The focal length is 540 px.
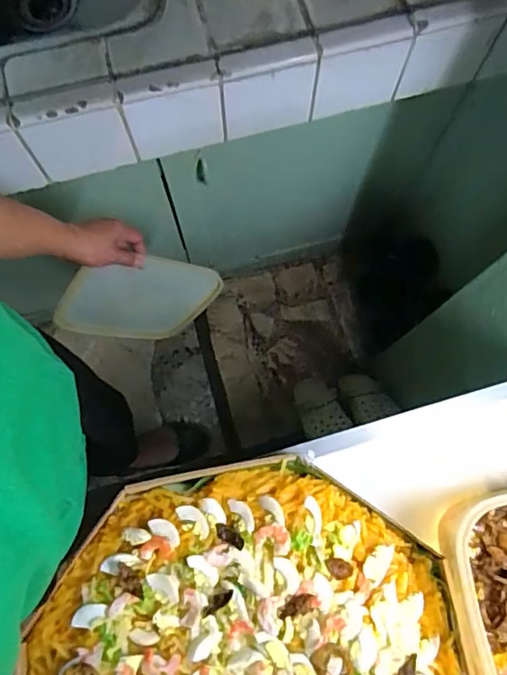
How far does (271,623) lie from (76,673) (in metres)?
0.177

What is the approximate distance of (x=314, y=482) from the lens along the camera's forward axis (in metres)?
0.526

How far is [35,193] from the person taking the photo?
69.6 centimetres

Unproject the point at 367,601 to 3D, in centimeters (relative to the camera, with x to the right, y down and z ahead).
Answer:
(10.5, 24.4, 49.5)

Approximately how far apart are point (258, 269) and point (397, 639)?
1012 mm

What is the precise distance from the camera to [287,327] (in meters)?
1.358

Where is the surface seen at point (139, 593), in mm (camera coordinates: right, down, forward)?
(-103, 233, 486)

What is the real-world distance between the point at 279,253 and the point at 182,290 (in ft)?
1.994

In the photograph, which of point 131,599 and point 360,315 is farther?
point 360,315

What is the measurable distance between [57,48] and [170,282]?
31.1 centimetres

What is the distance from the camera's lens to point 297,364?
1337 millimetres

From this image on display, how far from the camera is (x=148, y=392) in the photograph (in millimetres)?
1306

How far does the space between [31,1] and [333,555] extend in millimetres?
851

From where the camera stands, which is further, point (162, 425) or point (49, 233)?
point (162, 425)

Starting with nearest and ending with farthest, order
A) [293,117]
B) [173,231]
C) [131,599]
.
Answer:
[131,599] → [293,117] → [173,231]

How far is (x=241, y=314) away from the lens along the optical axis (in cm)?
135.9

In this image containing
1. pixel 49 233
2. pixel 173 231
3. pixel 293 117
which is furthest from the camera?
pixel 173 231

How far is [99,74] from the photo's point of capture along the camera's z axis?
0.583 metres

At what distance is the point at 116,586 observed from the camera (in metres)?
0.492

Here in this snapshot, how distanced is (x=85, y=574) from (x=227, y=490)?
0.153 meters

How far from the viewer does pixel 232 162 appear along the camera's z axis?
0.914m

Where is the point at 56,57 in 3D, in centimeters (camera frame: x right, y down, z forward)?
(-21.7, -30.8, 59.0)

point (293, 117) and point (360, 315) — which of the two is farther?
point (360, 315)
